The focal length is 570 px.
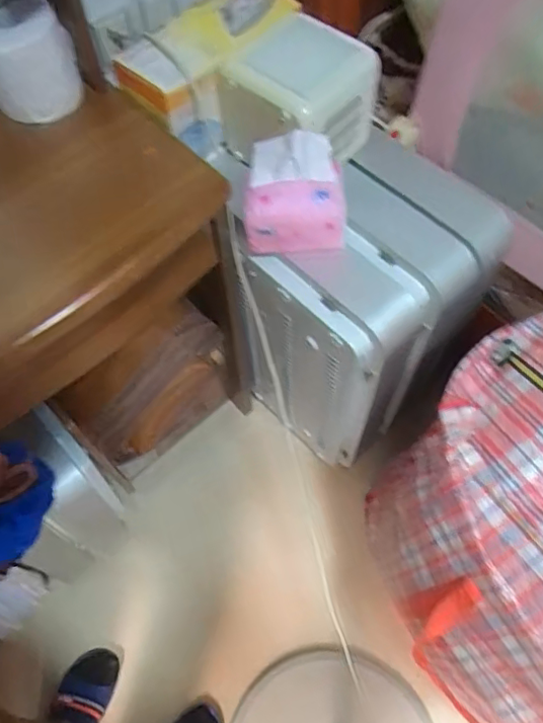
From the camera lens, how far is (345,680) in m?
1.061

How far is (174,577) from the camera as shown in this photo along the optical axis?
3.871ft

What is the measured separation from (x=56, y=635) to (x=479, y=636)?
2.613 feet

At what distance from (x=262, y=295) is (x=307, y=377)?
19.9 cm

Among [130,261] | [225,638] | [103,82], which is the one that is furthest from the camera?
[225,638]

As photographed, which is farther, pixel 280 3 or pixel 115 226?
pixel 280 3

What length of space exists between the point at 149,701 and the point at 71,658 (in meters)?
0.168

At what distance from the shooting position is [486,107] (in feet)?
2.724

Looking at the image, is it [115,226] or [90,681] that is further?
[90,681]

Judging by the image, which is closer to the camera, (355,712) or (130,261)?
(130,261)

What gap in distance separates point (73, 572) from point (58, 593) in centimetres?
4.6

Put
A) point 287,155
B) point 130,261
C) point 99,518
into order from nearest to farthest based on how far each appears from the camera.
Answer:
point 130,261 < point 287,155 < point 99,518

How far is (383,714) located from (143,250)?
2.948ft

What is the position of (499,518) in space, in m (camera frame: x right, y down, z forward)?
(0.271, 0.187, 0.688)

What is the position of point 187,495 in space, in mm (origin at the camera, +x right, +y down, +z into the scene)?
(-182, 290, 1239)

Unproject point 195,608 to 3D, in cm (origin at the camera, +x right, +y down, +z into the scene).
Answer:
(-15.4, 49.5, 115.4)

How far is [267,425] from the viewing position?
1.286 m

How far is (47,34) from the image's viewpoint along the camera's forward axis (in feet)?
2.180

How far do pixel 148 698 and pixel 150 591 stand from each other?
0.185 meters

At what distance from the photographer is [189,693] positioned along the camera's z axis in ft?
3.530

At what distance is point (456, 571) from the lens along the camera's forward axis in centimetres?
71.3

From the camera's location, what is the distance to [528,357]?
0.729m

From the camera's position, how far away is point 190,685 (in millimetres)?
1085
